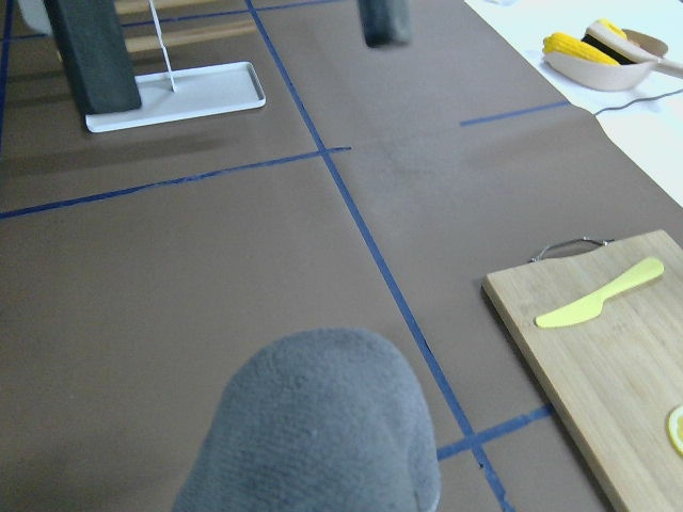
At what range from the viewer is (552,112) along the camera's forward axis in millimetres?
738

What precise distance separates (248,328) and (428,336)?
0.586ft

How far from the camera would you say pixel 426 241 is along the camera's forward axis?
568 millimetres

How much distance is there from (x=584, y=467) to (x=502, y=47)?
0.691m

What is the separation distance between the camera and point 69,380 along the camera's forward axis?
0.445m

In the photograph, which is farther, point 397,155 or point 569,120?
point 569,120

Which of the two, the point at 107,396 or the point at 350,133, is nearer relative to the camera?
the point at 107,396

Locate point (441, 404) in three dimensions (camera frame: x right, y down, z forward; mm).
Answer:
(89, 137, 449)

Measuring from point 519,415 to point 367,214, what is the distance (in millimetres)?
273

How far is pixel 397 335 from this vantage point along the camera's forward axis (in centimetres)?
49.0

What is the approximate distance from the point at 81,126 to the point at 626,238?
71.1 centimetres

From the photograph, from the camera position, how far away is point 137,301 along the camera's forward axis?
499 mm

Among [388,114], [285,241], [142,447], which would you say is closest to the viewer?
[142,447]

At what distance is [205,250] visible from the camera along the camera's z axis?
0.544 metres

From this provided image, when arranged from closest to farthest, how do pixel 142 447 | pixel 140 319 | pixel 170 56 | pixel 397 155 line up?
pixel 142 447
pixel 140 319
pixel 397 155
pixel 170 56

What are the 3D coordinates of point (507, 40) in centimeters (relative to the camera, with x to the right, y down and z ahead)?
(29.0, -37.9, 87.0)

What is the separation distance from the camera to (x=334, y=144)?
666 millimetres

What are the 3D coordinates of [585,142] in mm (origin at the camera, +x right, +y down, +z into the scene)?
(343, -159, 698)

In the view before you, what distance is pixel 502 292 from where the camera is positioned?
1.670 ft

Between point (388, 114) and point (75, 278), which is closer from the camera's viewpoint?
point (75, 278)

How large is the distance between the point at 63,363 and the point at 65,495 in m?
0.119

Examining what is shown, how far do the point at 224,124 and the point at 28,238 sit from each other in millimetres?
282

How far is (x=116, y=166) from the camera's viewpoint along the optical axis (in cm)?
61.8
